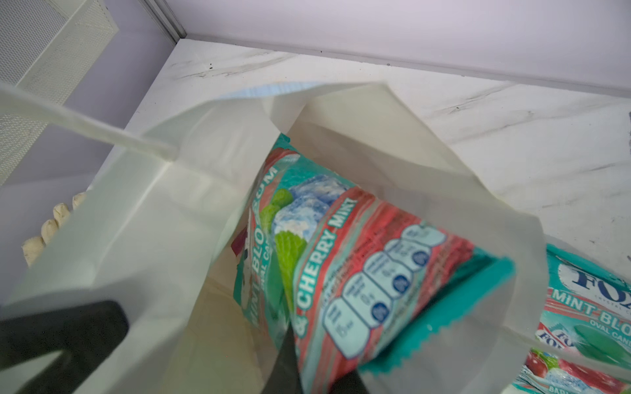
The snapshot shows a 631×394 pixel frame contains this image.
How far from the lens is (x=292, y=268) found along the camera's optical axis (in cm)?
7.7

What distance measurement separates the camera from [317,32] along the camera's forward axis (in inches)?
16.94

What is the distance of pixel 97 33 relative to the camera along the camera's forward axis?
0.318m

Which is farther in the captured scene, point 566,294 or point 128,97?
point 128,97

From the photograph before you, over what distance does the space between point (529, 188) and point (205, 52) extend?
638 mm

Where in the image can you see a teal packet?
[359,272]

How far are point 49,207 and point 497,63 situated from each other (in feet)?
2.751

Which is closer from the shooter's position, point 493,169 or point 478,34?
point 493,169

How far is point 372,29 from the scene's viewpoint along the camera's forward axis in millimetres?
390

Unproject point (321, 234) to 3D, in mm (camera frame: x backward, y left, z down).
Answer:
(-79, -4, 14)

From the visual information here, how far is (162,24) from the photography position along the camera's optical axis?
1.729 ft

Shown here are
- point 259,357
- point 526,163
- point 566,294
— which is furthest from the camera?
point 526,163

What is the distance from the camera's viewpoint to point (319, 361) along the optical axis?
0.065m

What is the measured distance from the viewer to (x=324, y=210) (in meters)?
0.085

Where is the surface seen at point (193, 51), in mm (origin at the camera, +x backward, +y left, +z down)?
(-505, 269, -301)

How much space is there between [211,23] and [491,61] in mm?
568

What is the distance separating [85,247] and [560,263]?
15.74 inches

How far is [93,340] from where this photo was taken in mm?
65

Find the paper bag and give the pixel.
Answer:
(153, 221)
